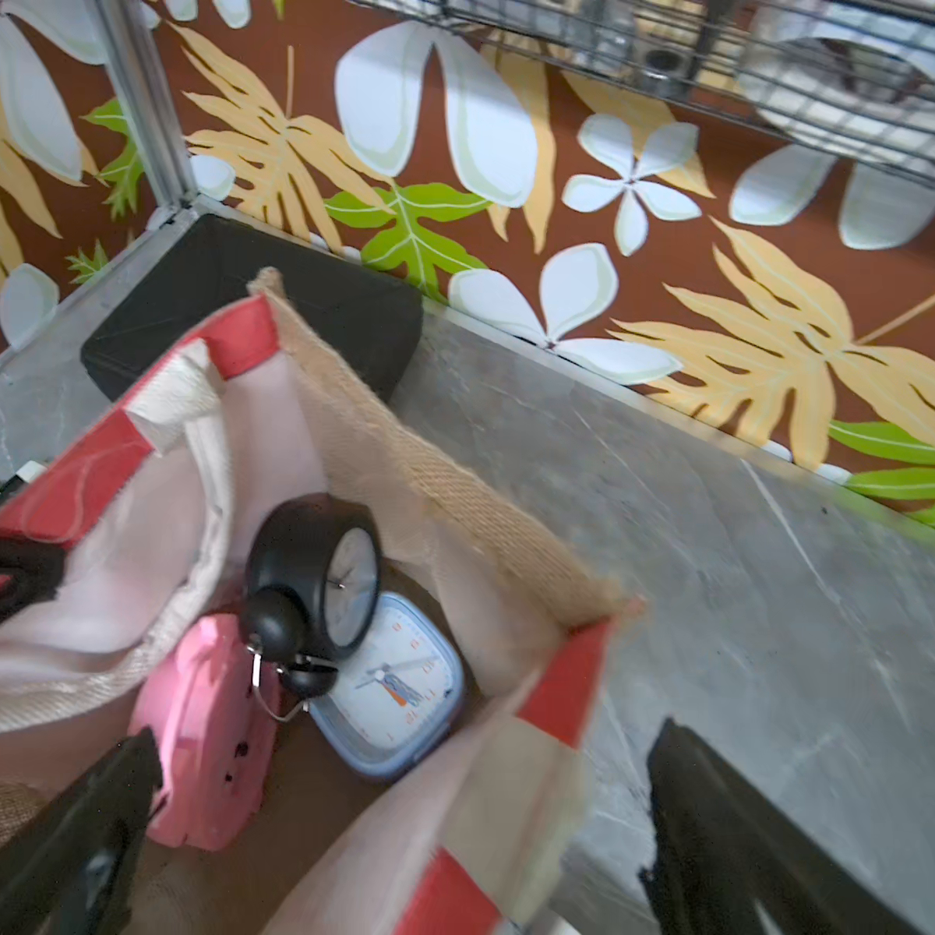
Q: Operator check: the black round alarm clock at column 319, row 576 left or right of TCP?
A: Left.
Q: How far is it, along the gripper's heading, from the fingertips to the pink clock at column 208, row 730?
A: 10.7 centimetres.
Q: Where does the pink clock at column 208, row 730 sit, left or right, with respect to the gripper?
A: Left.
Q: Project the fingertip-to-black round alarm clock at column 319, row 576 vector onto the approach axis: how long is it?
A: 15.9 centimetres.
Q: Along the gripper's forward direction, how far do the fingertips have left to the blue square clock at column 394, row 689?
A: 17.5 centimetres.
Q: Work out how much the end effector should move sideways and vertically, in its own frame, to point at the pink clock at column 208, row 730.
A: 8.9 centimetres left and 12.8 centimetres down.
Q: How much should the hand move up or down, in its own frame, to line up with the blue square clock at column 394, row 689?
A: 17.7 centimetres down.
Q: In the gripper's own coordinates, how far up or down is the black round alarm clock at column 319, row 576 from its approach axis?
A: 8.3 centimetres down.
